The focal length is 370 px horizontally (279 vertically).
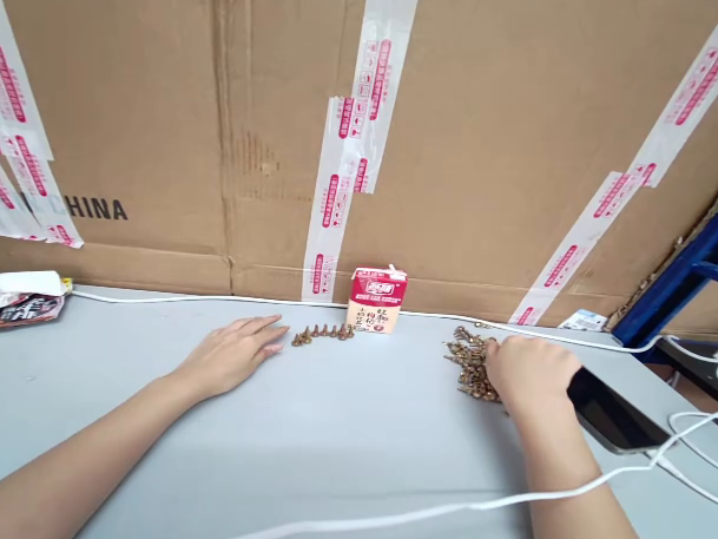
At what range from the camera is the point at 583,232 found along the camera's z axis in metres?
0.487

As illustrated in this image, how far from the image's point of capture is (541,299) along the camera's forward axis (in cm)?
54.6

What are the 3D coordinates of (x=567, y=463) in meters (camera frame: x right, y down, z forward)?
(0.144, 0.177, 0.243)

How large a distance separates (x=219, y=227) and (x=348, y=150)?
20.5 centimetres

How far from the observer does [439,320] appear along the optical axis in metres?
0.532

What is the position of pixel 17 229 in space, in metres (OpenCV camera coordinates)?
(-0.441, -0.068, 0.474)

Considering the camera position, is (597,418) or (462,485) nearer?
(462,485)

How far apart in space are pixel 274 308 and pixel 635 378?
49.3cm

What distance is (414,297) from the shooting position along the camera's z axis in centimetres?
52.9

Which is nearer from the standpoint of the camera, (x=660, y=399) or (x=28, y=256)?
(x=660, y=399)

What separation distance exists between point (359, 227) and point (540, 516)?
1.296 feet

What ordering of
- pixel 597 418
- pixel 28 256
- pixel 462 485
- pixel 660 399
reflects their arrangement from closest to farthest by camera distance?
pixel 462 485, pixel 660 399, pixel 28 256, pixel 597 418

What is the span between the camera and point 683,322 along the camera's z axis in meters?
0.605

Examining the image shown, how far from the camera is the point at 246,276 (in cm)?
51.8

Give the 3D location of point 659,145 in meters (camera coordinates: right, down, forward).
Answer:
(0.328, -0.178, 0.432)

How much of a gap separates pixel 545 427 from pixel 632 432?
40.9cm

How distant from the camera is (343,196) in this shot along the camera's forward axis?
0.451 meters

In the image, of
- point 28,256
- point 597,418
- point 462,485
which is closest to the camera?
point 462,485

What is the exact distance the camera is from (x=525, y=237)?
1.598ft

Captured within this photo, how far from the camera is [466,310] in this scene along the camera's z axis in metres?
0.548

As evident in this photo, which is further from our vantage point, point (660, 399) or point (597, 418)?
point (597, 418)

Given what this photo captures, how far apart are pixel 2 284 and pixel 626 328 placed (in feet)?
2.740

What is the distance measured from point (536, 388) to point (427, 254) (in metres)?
0.254
